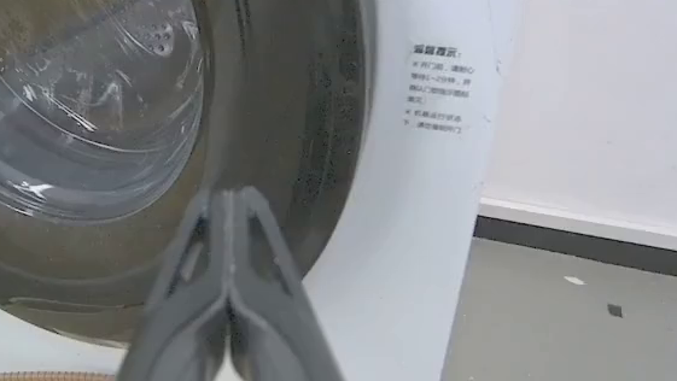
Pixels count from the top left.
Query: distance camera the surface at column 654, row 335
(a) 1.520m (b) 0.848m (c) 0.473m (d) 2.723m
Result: (b) 0.848m
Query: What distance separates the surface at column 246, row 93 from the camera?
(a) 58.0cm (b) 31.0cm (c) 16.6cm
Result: (b) 31.0cm
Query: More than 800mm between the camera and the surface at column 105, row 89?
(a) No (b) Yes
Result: (a) No
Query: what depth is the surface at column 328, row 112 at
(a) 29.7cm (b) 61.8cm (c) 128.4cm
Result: (a) 29.7cm
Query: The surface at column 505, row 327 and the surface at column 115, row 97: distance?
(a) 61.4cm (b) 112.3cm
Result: (a) 61.4cm
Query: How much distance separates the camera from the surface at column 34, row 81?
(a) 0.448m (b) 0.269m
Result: (a) 0.448m
